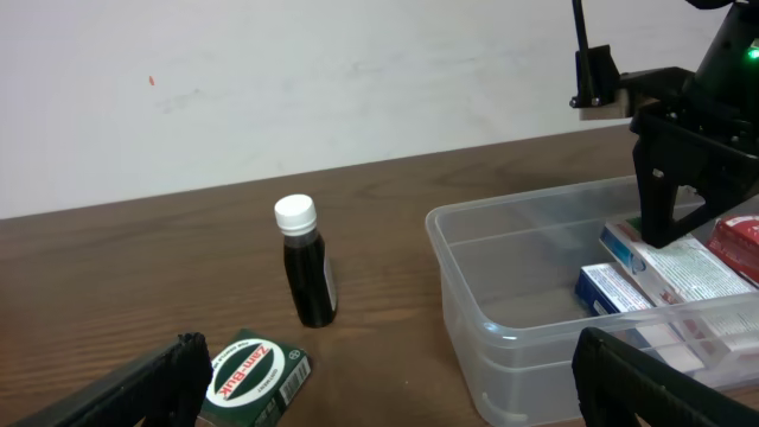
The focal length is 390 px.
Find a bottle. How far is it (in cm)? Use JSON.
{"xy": [306, 261], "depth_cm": 29.9}
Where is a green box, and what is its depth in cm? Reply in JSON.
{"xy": [262, 369], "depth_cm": 26.8}
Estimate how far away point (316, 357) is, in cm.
30.5
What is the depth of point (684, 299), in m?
0.24
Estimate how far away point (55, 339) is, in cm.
34.7
